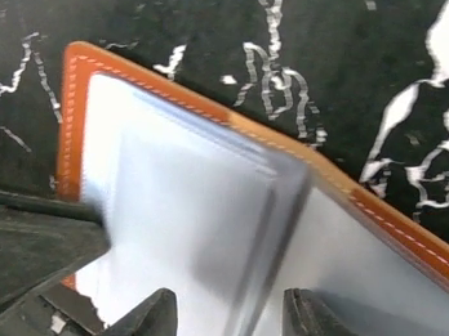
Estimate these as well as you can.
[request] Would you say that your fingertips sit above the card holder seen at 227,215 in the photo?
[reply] No.
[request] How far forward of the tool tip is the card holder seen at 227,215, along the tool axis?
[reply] 18 millimetres.
